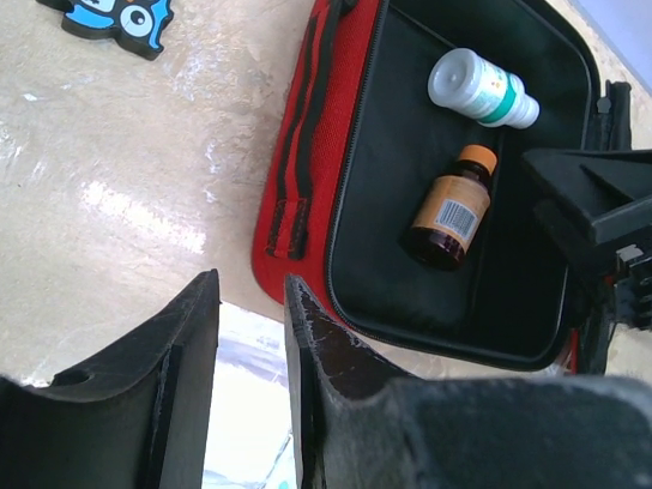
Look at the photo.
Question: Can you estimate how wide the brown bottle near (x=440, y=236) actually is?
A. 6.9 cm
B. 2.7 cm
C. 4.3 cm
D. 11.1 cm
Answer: C

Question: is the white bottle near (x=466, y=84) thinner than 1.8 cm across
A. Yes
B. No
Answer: B

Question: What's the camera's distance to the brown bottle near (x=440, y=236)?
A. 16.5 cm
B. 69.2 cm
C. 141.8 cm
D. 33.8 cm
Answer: D

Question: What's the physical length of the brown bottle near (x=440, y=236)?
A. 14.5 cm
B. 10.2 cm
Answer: B

